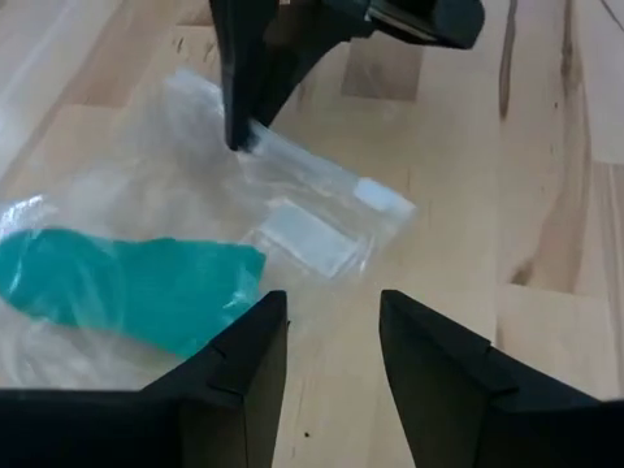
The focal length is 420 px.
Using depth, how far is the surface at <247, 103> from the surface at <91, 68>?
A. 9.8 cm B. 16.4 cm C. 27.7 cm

B

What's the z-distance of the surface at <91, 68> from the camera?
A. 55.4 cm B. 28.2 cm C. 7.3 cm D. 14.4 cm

B

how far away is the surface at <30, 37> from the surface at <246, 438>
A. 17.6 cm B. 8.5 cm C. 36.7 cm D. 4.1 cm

C

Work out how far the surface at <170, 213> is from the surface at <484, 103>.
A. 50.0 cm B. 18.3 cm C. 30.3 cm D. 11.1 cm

B

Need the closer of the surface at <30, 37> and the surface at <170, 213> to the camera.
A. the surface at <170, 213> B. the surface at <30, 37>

A

